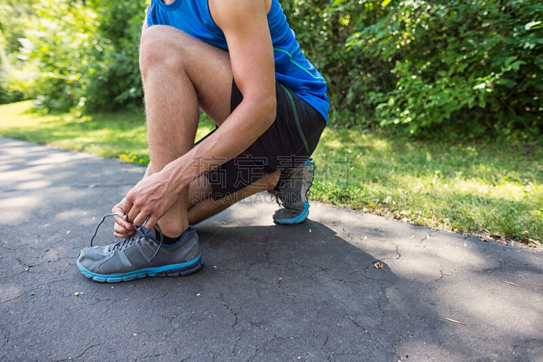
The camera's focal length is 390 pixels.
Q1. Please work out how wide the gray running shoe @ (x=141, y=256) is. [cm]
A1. 11.4 cm.

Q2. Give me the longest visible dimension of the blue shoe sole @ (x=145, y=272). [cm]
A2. 28.4 cm.

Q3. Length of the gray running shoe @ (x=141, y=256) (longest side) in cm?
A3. 29.6 cm.

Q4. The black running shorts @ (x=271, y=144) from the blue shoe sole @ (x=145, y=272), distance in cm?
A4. 43.5 cm.

